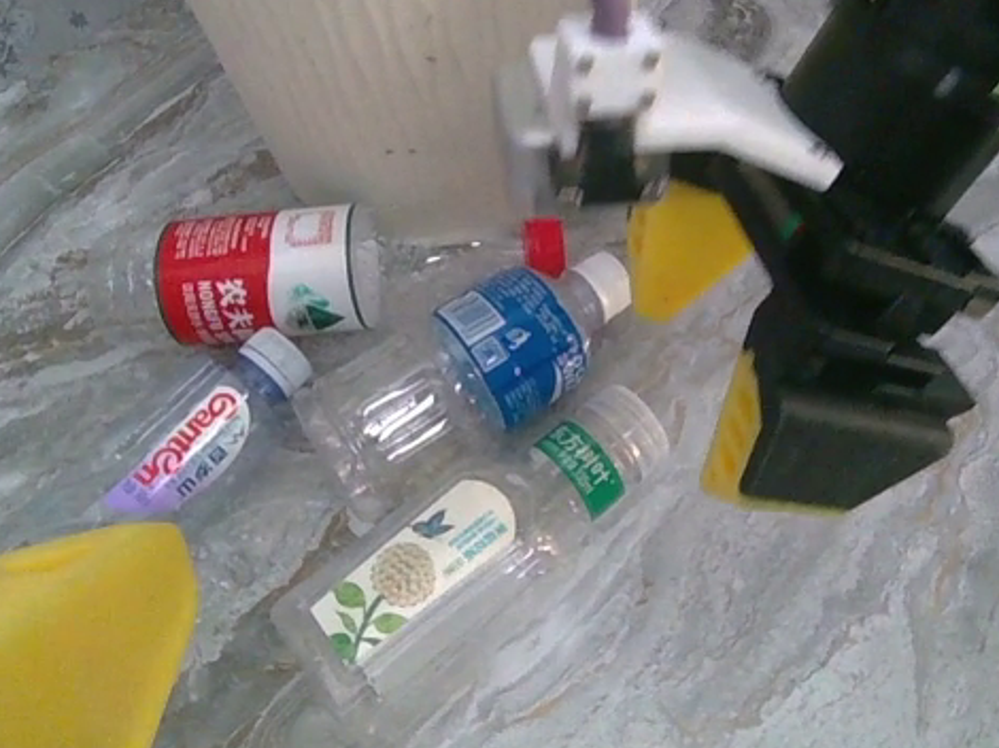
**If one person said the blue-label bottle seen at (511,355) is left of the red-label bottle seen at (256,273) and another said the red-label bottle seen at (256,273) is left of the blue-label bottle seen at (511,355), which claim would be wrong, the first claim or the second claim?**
The first claim.

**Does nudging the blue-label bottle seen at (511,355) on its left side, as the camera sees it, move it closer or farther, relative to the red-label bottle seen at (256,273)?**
Farther.

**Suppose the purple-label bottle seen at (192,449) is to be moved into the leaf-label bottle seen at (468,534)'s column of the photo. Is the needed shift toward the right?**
Yes.

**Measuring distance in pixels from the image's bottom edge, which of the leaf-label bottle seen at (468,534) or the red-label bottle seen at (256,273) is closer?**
The leaf-label bottle.

